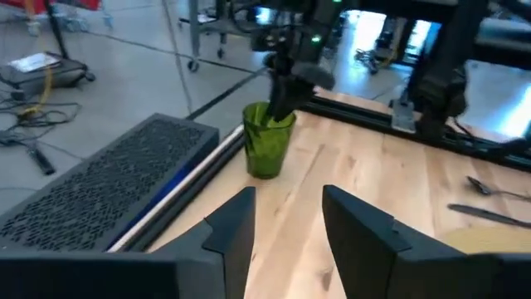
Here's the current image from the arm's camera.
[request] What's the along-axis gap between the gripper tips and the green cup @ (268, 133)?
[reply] The green cup @ (268, 133): 12.4 inches.
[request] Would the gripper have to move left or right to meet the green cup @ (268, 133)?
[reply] Left.
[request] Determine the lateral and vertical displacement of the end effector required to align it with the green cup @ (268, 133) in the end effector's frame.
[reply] It's 0.4 inches left and 2.4 inches down in the gripper's frame.
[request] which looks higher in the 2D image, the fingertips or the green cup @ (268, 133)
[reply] The green cup @ (268, 133) is higher in the 2D image.
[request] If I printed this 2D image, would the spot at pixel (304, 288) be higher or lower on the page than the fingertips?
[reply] The spot at pixel (304, 288) is lower in the 2D image.
